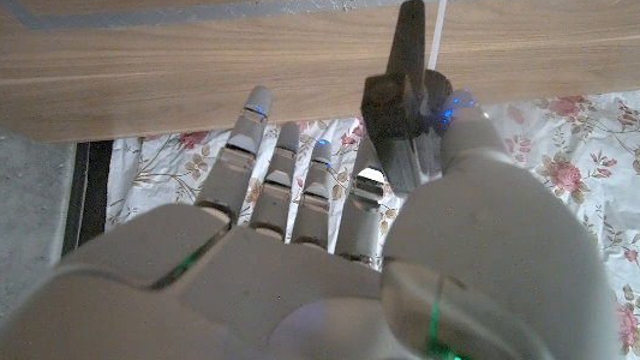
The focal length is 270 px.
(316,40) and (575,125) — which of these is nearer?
(316,40)

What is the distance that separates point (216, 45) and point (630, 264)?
2.379 feet

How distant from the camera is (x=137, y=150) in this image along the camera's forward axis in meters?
0.57

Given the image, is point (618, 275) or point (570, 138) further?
point (570, 138)

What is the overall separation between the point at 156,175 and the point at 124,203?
0.07 metres

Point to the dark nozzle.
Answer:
[407, 65]

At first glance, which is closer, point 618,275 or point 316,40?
point 316,40

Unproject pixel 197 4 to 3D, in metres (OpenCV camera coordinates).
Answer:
(-0.125, -0.168, 0.292)

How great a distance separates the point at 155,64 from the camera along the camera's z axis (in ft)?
1.21

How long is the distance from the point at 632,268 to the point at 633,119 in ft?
1.01

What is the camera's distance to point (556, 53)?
0.41 meters

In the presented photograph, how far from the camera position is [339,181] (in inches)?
20.37

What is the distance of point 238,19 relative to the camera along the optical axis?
313mm

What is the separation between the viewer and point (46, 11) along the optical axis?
0.954 feet

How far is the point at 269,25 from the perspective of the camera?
32.3 centimetres

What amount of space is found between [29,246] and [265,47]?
52.5cm

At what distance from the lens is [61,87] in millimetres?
393

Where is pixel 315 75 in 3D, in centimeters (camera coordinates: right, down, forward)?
(-0.5, -14.8, 41.3)
